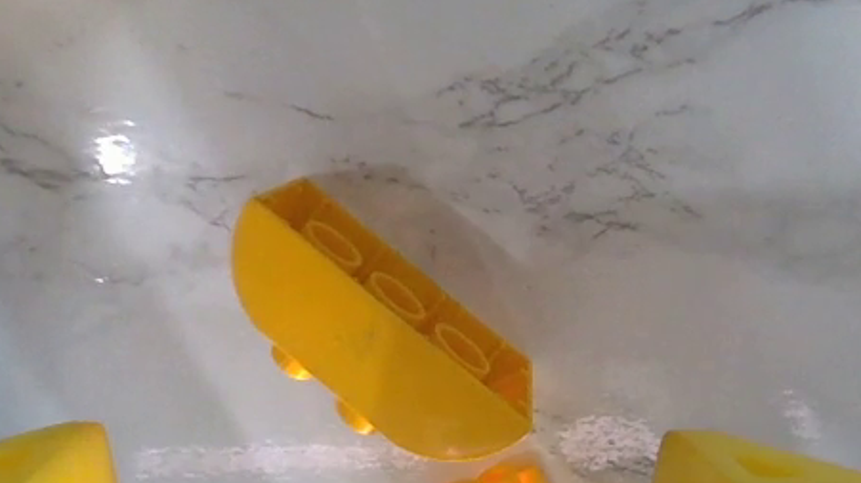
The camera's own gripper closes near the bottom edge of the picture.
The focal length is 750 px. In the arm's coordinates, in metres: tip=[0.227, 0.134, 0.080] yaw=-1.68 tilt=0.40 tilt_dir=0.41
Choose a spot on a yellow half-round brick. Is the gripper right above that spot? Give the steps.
Yellow half-round brick: pixel (380, 333)
Going straight down, the gripper lands at: (431, 367)
Offset right in the picture ≈ -0.009 m
Offset up in the picture ≈ 0.006 m
Picture right, in the arm's axes = (cos(yaw), sin(yaw)) = (cos(-1.68), sin(-1.68)) = (-0.109, -0.994)
Picture up, in the arm's axes = (-sin(yaw), cos(yaw)) = (0.994, -0.109)
Move = offset right × picture right + offset up × picture up = -0.009 × (-0.109, -0.994) + 0.006 × (0.994, -0.109) = (0.007, 0.008) m
Goal = tip + move = (0.227, 0.134) + (0.007, 0.008) = (0.234, 0.142) m
Length of the move = √(0.007² + 0.008²) = 0.011 m
Lined up (within 0.02 m)? 0.011 < 0.02, so yes
